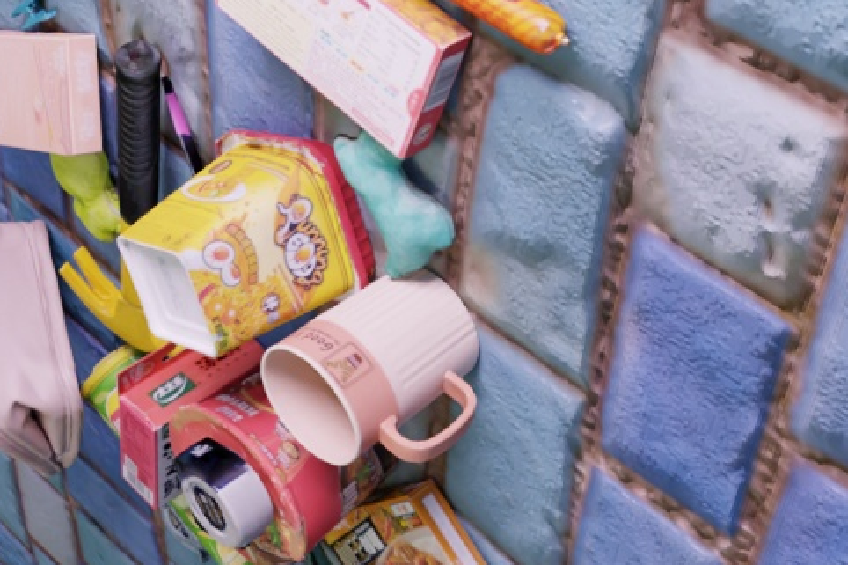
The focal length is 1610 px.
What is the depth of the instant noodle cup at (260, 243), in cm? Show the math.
Edges: (135, 287), (350, 185)
True size ~ 14.8 cm
Apparent size = sqrt((350 - 135)**2 + (287 - 185)**2) = 238 px
Distance from the camera = focal length * true size / apparent size = 1610 * 14.8 / 238 = 100.1 cm
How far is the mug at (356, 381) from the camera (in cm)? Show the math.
Edges: (261, 362), (476, 362)
True size ~ 12.9 cm
Apparent size = 476 - 261 = 215 px
Distance from the camera = focal length * true size / apparent size = 1610 * 12.9 / 215 = 96.6 cm
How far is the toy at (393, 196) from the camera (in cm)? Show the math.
Edges: (366, 133), (423, 268)
True size ~ 8.4 cm
Apparent size = sqrt((423 - 366)**2 + (268 - 133)**2) = 147 px
Distance from the camera = focal length * true size / apparent size = 1610 * 8.4 / 147 = 92.0 cm
